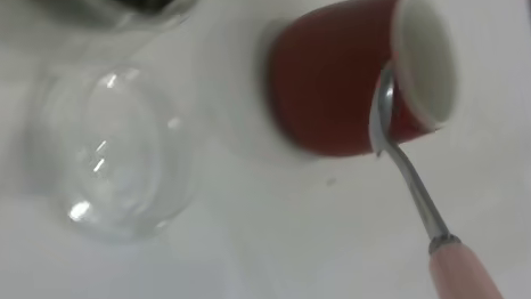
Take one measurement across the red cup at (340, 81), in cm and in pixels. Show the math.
Real span ~ 11.0 cm
Edge pixels: (270, 101), (451, 50)
Span in the image = sqrt((451 - 270)**2 + (101 - 50)**2) = 188 px
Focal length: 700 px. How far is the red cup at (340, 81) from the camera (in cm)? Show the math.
Distance from the camera = focal length * real span / span in the image = 700 * 11.0 / 188 = 41.0 cm
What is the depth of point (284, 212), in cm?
42.5
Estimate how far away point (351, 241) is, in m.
0.48
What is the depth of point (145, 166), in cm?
34.3
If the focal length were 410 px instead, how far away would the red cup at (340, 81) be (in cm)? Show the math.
Distance from the camera = focal length * real span / span in the image = 410 * 11.0 / 188 = 24.0 cm
